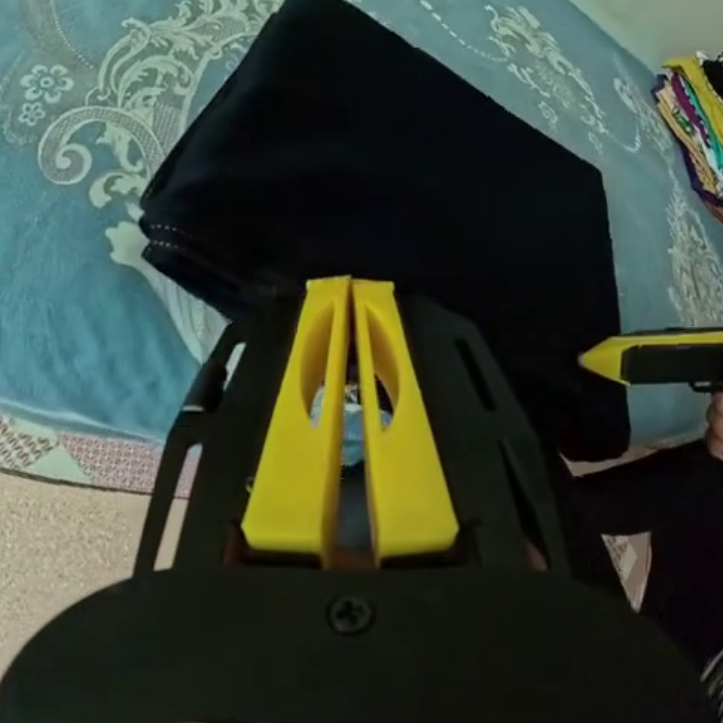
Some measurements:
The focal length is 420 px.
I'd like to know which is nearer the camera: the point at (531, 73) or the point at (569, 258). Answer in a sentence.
The point at (569, 258) is nearer the lens.
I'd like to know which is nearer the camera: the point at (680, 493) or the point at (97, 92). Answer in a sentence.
The point at (97, 92) is nearer the lens.
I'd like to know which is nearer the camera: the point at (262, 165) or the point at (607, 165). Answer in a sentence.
The point at (262, 165) is nearer the lens.
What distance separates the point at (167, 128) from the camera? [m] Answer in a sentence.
It's about 0.332m away.
